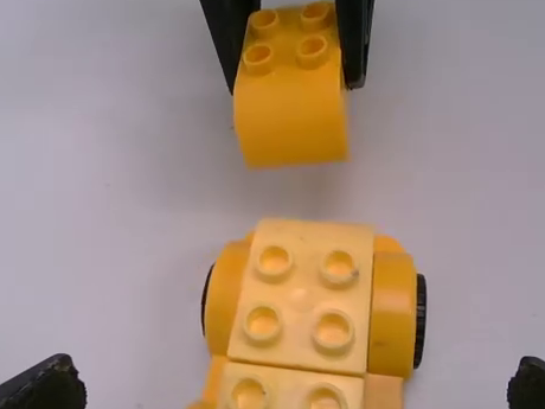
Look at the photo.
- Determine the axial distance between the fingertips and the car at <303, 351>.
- 1.0cm.
